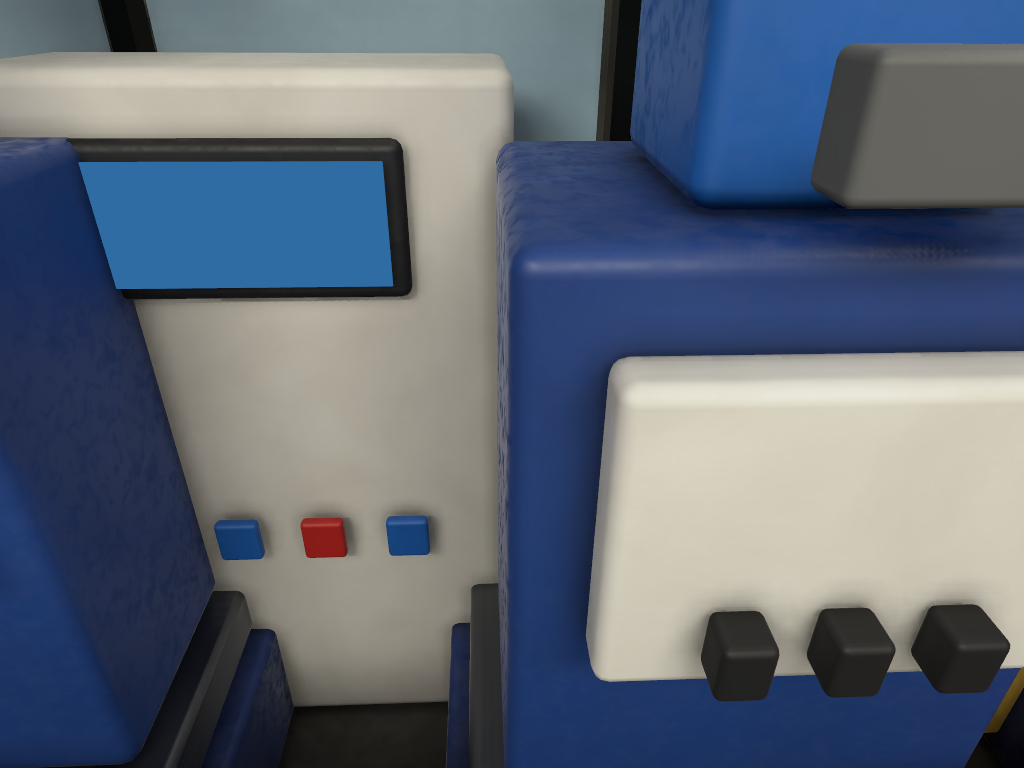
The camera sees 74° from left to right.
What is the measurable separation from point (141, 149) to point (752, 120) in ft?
2.992

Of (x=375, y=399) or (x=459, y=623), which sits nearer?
(x=375, y=399)

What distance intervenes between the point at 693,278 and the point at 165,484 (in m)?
1.129

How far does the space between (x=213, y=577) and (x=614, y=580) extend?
1.174 metres

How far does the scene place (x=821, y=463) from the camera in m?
0.634

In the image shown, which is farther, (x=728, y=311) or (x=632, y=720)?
(x=632, y=720)

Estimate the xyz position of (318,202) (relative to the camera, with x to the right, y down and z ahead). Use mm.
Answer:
(-313, -294, 1095)

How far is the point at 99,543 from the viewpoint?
3.576 ft

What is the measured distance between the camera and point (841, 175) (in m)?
0.460

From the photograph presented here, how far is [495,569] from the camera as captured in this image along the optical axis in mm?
1569

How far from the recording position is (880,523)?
0.674m

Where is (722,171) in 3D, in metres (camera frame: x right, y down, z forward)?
(0.210, -0.212, 0.675)

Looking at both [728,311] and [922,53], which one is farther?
[728,311]

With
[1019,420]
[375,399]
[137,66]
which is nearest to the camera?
[1019,420]

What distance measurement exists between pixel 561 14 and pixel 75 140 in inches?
39.17

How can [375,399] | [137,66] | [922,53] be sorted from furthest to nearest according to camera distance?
1. [375,399]
2. [137,66]
3. [922,53]

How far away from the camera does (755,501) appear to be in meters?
0.653

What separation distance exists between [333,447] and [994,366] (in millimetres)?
1117

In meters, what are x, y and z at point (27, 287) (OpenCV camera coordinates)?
(-0.664, -0.132, 0.927)

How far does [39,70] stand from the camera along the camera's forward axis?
3.391ft

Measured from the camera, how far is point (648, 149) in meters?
0.866

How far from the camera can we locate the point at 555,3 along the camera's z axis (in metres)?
1.472

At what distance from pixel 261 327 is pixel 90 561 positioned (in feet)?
1.538
